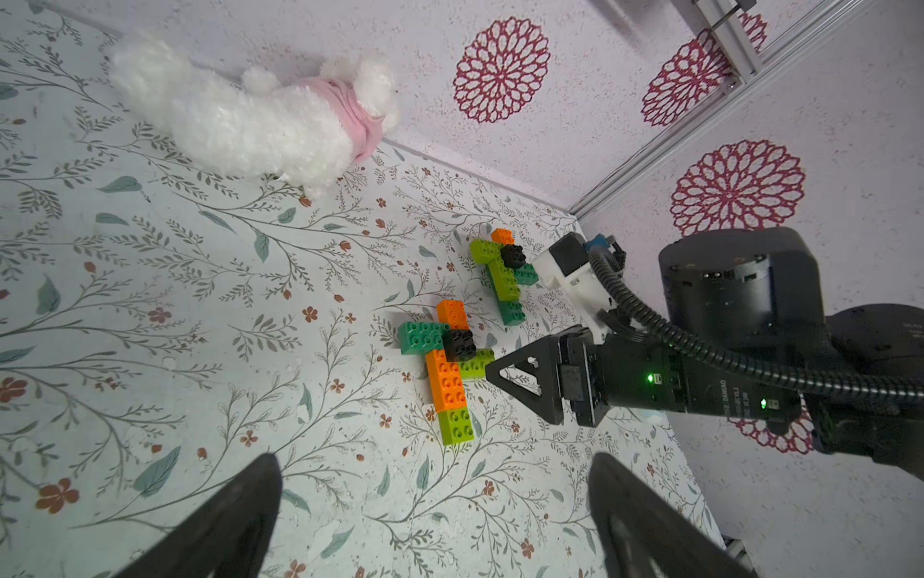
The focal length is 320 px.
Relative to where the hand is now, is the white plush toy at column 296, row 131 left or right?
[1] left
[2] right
1

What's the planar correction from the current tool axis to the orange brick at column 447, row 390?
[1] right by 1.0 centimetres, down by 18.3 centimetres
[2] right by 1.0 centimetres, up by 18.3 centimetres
1

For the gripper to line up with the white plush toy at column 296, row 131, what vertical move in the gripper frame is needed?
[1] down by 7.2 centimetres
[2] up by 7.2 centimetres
2

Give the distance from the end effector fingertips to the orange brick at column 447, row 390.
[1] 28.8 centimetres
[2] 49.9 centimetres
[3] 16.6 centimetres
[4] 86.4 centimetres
1

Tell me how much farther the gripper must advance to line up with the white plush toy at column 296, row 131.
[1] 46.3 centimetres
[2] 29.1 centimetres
2

